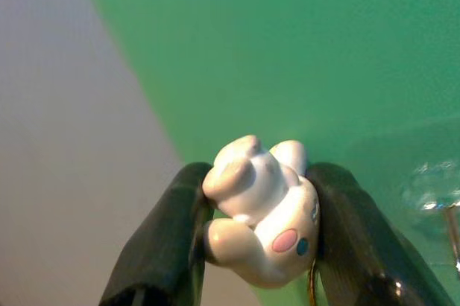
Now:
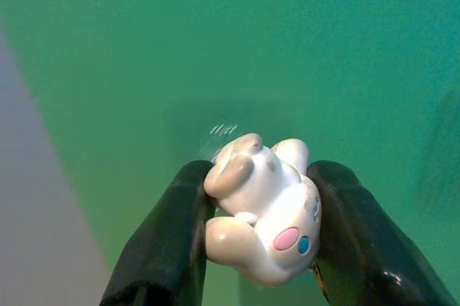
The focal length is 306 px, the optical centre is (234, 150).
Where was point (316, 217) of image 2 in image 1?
moved
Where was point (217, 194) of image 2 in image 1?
moved
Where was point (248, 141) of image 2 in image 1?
moved
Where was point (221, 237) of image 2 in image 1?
moved
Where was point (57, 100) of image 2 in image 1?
hidden
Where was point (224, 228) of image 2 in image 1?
moved
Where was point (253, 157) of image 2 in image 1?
moved
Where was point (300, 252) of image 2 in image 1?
moved
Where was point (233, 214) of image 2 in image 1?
moved
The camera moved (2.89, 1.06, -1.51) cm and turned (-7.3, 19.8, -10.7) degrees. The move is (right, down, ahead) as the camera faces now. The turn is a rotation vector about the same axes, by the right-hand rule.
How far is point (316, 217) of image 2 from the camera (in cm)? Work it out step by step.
Same point in image 1: it moved, so can't triangulate
Depth by eye ~ 7.8 cm
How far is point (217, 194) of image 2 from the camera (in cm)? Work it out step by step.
Same point in image 1: it moved, so can't triangulate
Depth by eye ~ 7.8 cm
